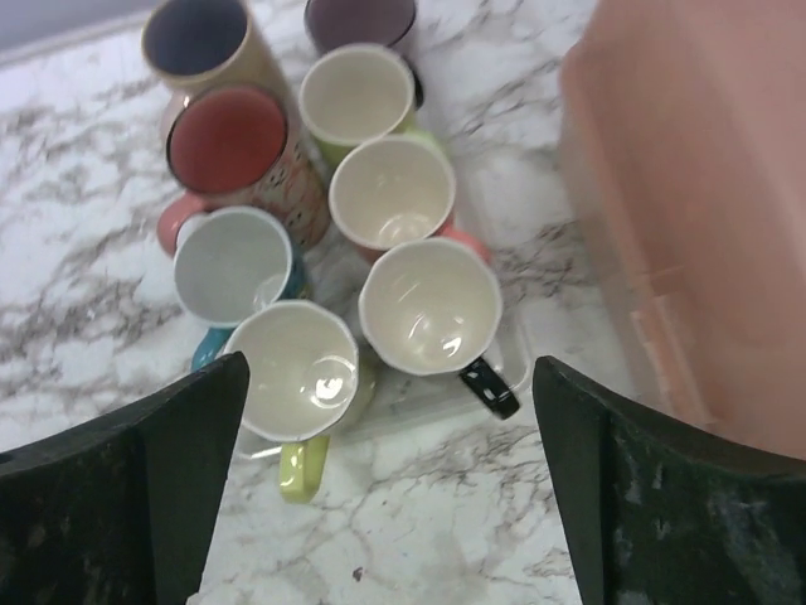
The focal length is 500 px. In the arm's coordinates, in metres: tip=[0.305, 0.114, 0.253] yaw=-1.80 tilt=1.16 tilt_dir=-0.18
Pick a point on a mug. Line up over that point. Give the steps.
Mug: at (430, 299)
Where the gripper would land: (443, 419)
Offset right in the image ≈ 0.000 m
Offset up in the image ≈ 0.071 m
Image right, in the arm's axes = (cos(yaw), sin(yaw)) = (cos(-1.80), sin(-1.80)) = (-0.227, -0.974)
Image up, in the arm's axes = (-sin(yaw), cos(yaw)) = (0.974, -0.227)
Move = offset right · image right + offset up · image up = 0.000 · (-0.227, -0.974) + 0.071 · (0.974, -0.227) = (0.069, -0.016) m
Target = tip + move = (0.305, 0.114) + (0.069, -0.016) = (0.374, 0.098) m
Distance to move = √(0.069² + (-0.016)²) = 0.071 m
Already lined up (within 0.02 m)? 0.071 ≥ 0.02, so no
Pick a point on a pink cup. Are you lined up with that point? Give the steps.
Pink cup: at (233, 148)
Where the gripper would land: (443, 419)
Offset right in the image ≈ -0.130 m
Offset up in the image ≈ 0.178 m
Image right, in the arm's axes = (cos(yaw), sin(yaw)) = (cos(-1.80), sin(-1.80)) = (-0.227, -0.974)
Image up, in the arm's axes = (-sin(yaw), cos(yaw)) = (0.974, -0.227)
Move = offset right · image right + offset up · image up = -0.130 · (-0.227, -0.974) + 0.178 · (0.974, -0.227) = (0.203, 0.086) m
Target = tip + move = (0.305, 0.114) + (0.203, 0.086) = (0.508, 0.200) m
Distance to move = √(0.203² + 0.086²) = 0.220 m
Lined up (within 0.02 m)? 0.220 ≥ 0.02, so no
